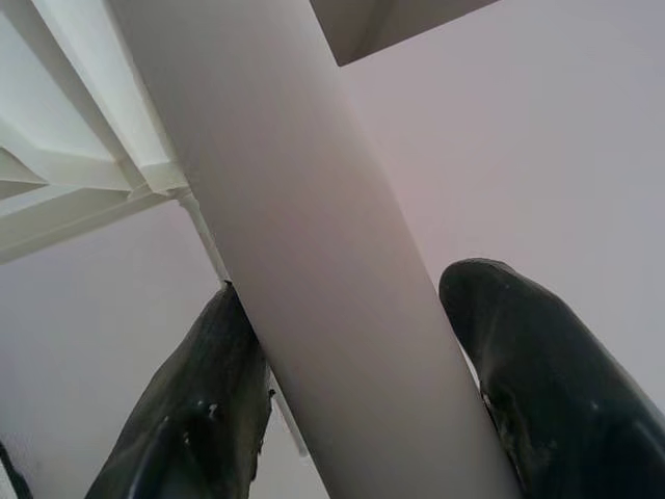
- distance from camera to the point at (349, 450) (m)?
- 0.067 m.
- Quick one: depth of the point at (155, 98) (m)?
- 0.072 m.
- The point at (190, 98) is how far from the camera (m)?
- 0.070 m.
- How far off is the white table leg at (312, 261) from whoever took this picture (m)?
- 0.067 m.
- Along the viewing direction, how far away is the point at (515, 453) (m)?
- 0.065 m.
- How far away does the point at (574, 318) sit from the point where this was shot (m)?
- 0.067 m.
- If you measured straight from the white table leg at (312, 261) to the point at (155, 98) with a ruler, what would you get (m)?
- 0.039 m.
